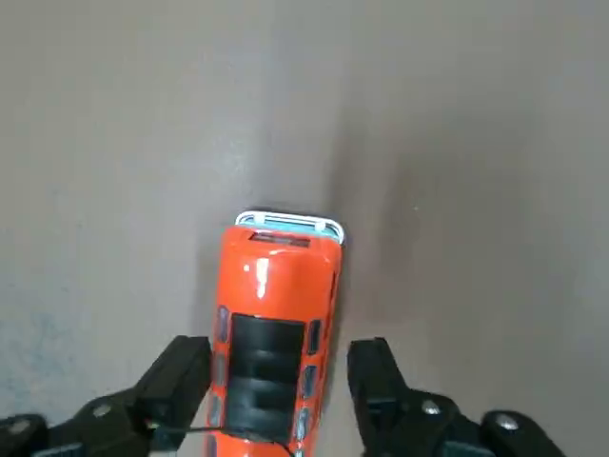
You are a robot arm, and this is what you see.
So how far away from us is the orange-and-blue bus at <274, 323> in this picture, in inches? 5.4 inches
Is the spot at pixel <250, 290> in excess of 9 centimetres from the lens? yes
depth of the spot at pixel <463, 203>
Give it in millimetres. 176 millimetres
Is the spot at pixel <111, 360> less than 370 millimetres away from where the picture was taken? yes
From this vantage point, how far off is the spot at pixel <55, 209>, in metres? 0.187 metres
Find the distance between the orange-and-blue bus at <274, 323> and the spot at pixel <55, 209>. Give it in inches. 5.3 inches
